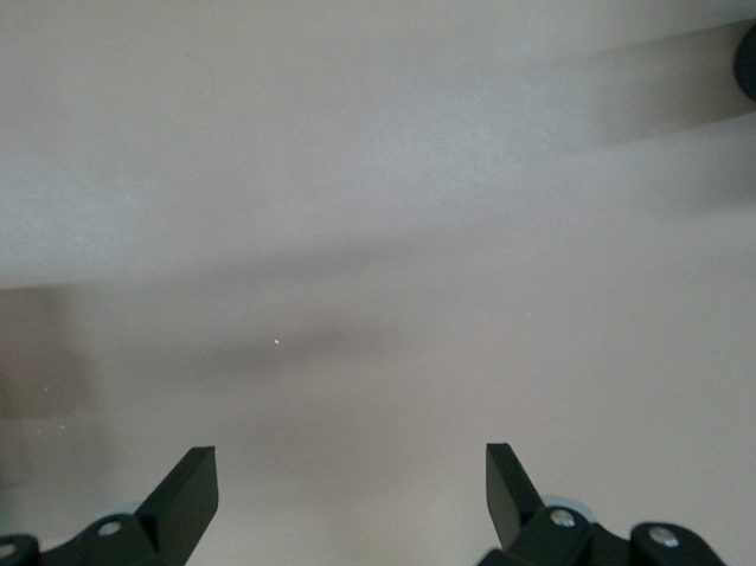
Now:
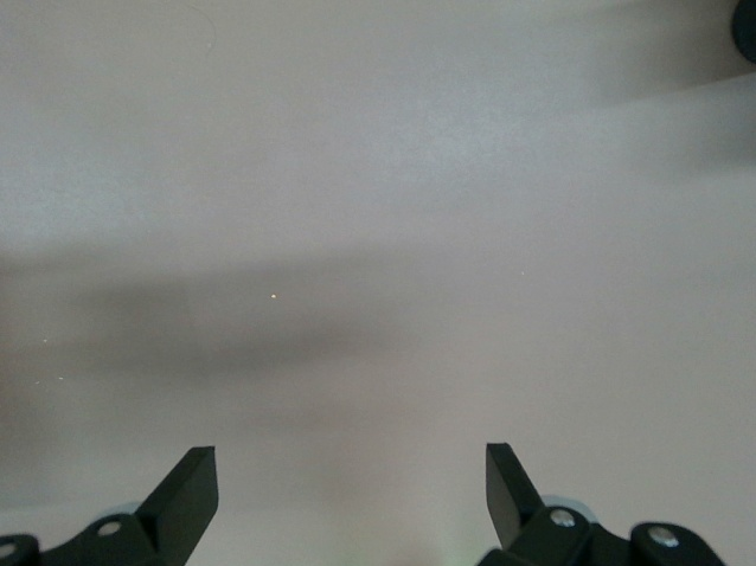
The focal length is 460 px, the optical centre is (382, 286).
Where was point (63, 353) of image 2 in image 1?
[64, 399]
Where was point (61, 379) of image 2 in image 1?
[61, 425]
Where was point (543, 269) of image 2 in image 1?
[548, 309]
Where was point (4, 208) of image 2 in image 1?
[2, 256]
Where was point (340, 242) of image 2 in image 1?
[343, 285]
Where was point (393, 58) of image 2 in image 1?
[394, 102]
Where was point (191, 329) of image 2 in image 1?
[193, 374]
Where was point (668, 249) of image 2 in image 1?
[675, 287]
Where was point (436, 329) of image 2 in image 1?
[441, 371]
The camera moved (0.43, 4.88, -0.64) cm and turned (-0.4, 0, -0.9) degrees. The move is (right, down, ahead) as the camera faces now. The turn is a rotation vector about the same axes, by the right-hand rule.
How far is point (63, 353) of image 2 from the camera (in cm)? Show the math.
Match in image 1: (64, 399)
Lens distortion: small
With the camera's turn undone = (64, 399) rotated by (0.4, 0, 0.9) degrees = (63, 391)
Parallax in y = 391 - 353 = 38 px
Pixels from centre = 391 - 286 = 105 px
Depth = (focal length × move down - pixels from centre × move ahead) / parallax = (460 × 4.88 - 105 × (-0.64)) / 38 = (2244.8 - (-67.2)) / 38 = 2312 / 38 = 60.8 cm
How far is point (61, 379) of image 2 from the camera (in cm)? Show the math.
Match in image 1: (61, 425)
Lens distortion: small
With the camera's turn undone = (61, 425) rotated by (0.4, 0, 0.9) degrees = (60, 416)
Parallax in y = 416 - 379 = 37 px
Pixels from centre = 416 - 286 = 130 px
Depth = (focal length × move down - pixels from centre × move ahead) / parallax = (460 × 4.88 - 130 × (-0.64)) / 37 = (2244.8 - (-83.2)) / 37 = 2328 / 37 = 62.9 cm
